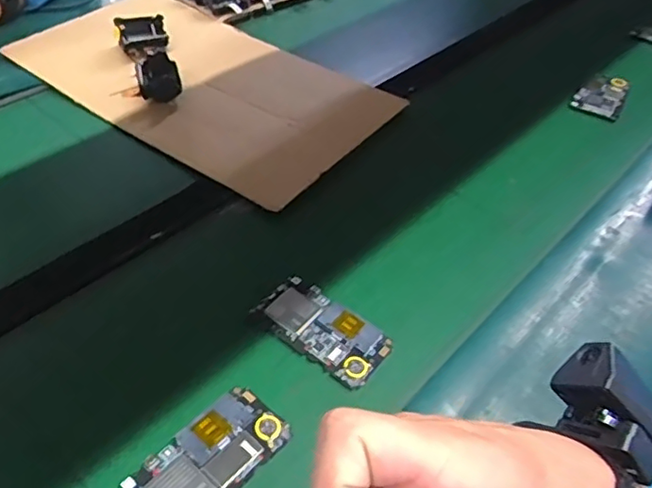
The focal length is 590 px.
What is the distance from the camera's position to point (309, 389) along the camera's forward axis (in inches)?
19.83

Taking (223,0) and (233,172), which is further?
(223,0)

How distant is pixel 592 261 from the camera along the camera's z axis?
635 mm

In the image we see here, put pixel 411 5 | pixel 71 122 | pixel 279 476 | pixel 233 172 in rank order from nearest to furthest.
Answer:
pixel 279 476, pixel 233 172, pixel 71 122, pixel 411 5

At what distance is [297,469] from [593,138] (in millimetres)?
610

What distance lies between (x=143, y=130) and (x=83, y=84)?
137 millimetres

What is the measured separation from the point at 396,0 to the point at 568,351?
77.6cm

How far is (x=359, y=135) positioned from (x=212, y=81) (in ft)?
0.72

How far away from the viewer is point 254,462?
1.489 feet

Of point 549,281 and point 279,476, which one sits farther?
point 549,281

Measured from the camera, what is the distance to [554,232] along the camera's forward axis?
68.7 cm

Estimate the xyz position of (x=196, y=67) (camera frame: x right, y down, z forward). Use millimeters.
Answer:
(-185, -253, 833)

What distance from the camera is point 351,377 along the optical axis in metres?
0.52

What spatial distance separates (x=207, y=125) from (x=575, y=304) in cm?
48.3

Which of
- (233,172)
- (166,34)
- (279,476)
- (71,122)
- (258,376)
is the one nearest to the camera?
(279,476)

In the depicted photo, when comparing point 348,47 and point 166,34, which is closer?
point 166,34

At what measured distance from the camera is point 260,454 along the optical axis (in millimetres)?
459

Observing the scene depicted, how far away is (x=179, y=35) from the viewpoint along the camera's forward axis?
2.862ft

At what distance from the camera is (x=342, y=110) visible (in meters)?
0.78

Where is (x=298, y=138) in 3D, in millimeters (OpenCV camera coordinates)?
(-35, -135, 748)

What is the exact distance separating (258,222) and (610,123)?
53.0 cm

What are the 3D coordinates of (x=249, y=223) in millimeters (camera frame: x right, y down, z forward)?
(-84, -22, 641)

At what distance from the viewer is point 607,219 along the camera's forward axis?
26.81 inches
